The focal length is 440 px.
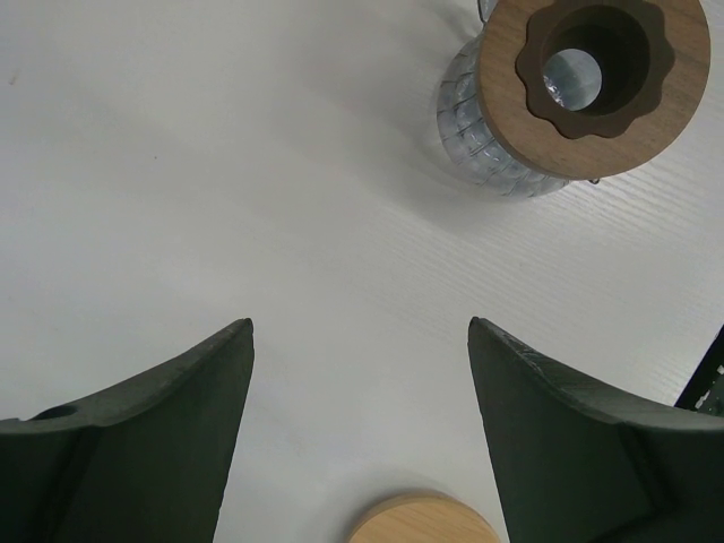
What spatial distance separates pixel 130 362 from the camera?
0.32 meters

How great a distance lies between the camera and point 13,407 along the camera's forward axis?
329 millimetres

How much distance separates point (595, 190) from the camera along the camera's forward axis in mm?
300

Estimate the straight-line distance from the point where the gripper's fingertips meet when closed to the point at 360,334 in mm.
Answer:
167

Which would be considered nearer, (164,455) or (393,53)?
(164,455)

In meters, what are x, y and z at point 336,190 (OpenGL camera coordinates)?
(-0.020, 0.058, -0.306)

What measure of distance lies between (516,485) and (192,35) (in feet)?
1.08

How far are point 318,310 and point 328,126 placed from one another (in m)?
0.13

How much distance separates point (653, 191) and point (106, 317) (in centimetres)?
39.6

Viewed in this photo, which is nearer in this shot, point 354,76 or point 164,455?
point 164,455

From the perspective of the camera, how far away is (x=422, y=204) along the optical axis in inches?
12.00

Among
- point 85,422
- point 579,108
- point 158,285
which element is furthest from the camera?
point 158,285

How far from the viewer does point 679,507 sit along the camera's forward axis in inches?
2.18

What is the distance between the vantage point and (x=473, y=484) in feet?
1.05

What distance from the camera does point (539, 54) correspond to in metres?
0.19

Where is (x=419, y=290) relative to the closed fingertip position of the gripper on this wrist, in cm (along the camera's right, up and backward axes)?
(3.9, 0.7, -16.1)

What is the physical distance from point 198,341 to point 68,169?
153mm

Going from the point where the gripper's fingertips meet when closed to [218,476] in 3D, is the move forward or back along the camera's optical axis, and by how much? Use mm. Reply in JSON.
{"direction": "back", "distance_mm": 36}

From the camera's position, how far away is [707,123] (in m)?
0.29

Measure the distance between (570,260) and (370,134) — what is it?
163 mm

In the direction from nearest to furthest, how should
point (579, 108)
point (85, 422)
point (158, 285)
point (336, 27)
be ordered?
point (85, 422)
point (579, 108)
point (336, 27)
point (158, 285)

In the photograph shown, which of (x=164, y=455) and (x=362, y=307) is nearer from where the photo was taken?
(x=164, y=455)

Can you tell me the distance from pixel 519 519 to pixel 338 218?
233 mm

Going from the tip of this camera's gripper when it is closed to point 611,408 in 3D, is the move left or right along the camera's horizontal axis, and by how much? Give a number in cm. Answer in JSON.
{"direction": "right", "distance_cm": 4.3}

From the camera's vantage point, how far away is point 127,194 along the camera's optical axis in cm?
31.1

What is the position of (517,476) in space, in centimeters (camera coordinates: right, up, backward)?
(3.6, -4.8, -10.4)

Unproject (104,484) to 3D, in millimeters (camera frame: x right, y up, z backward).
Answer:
(-38, -31, -64)
